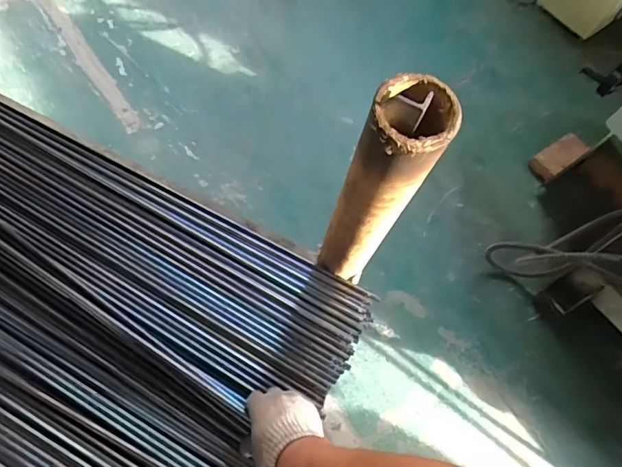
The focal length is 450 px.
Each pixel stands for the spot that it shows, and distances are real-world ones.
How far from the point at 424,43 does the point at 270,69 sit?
2.355 ft

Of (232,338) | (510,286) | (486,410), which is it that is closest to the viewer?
(232,338)

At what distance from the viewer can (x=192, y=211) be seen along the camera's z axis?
0.87 metres

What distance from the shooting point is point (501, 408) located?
1375 millimetres

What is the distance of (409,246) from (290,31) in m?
1.16

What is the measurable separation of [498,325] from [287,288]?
3.122 feet

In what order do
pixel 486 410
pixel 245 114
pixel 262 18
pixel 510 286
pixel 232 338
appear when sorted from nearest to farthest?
pixel 232 338, pixel 486 410, pixel 510 286, pixel 245 114, pixel 262 18

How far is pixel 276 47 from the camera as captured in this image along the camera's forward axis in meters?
1.98

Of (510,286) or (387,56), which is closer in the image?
(510,286)

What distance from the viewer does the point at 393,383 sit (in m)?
1.39

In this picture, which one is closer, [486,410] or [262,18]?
[486,410]

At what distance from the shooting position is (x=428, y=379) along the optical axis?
138.8cm

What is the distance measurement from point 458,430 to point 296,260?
0.86m

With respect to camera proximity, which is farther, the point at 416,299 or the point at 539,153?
the point at 539,153

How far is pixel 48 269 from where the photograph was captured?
2.550ft

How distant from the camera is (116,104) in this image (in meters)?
1.73

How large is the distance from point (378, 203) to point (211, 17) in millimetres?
1815

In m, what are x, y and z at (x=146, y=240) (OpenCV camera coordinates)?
(-0.309, 0.014, 0.834)

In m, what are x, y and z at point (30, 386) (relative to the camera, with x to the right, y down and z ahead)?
(-0.450, 0.244, 0.703)

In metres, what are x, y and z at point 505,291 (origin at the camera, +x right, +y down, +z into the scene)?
(0.649, 0.195, 1.534)

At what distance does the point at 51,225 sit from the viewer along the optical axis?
2.662 ft

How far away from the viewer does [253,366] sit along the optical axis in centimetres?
75.9

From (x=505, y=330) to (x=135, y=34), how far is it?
1867 millimetres
